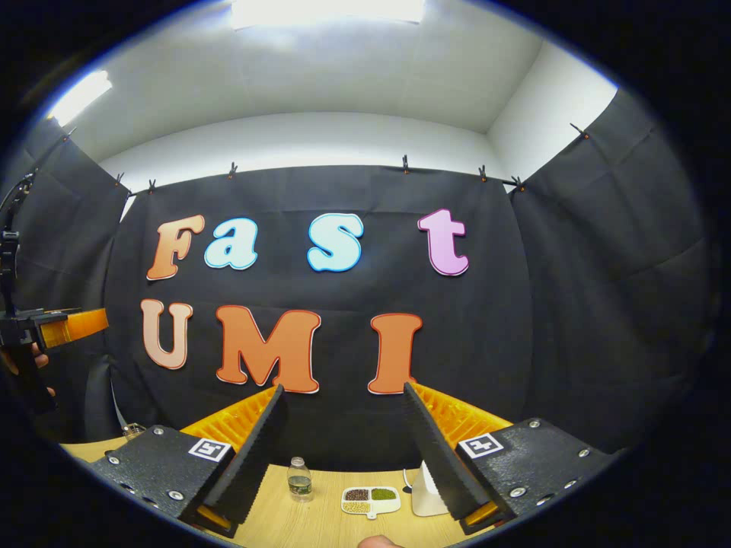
how far is the surface at <270, 314> from the surface at <416, 237> in real life 45.8 centimetres
the surface at <352, 109> further than 61 centimetres from cam
Write 1 for yes and 0 for no. 1
What distance separates the surface at <177, 387> from the camera? 55.2 centimetres
What is the depth value of the surface at <416, 237>? 68.2 centimetres
What is the depth value of the surface at <485, 388>? 62.8 centimetres
Checking: how far is the surface at <426, 335> from my camera right now? 64.7 centimetres
The surface at <352, 109> from the surface at <276, 477>, distance? 217.2 centimetres
